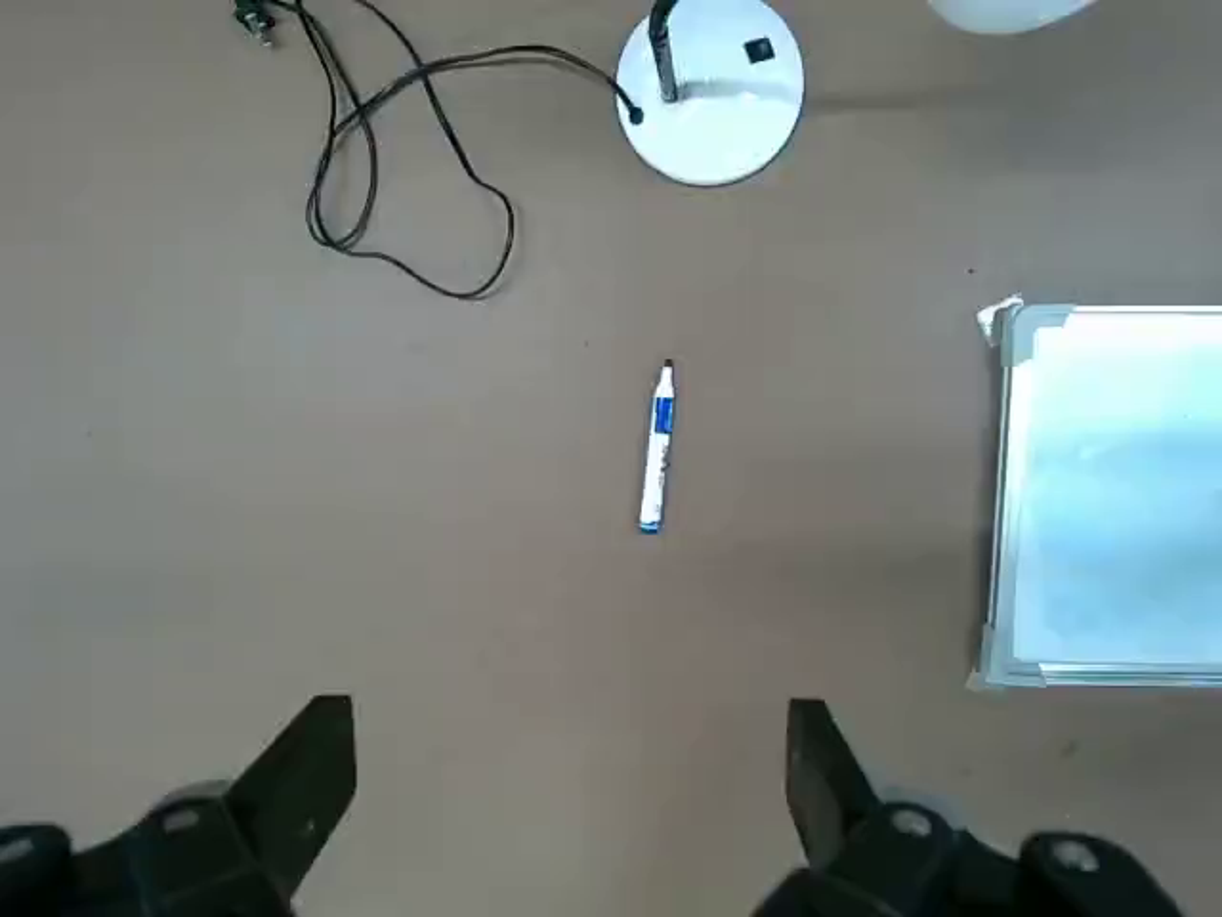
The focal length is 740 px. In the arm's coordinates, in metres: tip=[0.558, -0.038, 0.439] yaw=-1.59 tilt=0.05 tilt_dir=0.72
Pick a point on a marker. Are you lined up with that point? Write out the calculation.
Marker: pixel (663, 396)
Where the gripper would land: (631, 482)
Offset right in the picture ≈ 0.026 m
Offset up in the picture ≈ 0.069 m
Picture right, in the arm's axes = (cos(yaw), sin(yaw)) = (cos(-1.59), sin(-1.59)) = (-0.019, -1.000)
Picture up, in the arm's axes = (-sin(yaw), cos(yaw)) = (1.000, -0.019)
Move = offset right × picture right + offset up × picture up = 0.026 × (-0.019, -1.000) + 0.069 × (1.000, -0.019) = (0.069, -0.027) m
Target = tip + move = (0.558, -0.038) + (0.069, -0.027) = (0.627, -0.065) m
Distance to move = √(0.069² + (-0.027)²) = 0.074 m
Lined up (within 0.02 m)? 0.074 ≥ 0.02, so no
